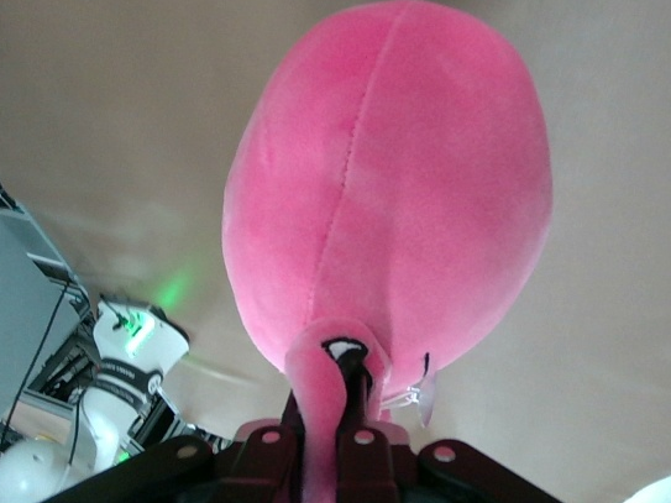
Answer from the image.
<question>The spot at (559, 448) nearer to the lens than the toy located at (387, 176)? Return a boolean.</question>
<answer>False</answer>
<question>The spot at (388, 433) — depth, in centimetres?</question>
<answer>13 cm</answer>
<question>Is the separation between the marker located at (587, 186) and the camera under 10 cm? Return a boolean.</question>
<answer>I'd need a view that shows the marker, and this one doesn't.</answer>
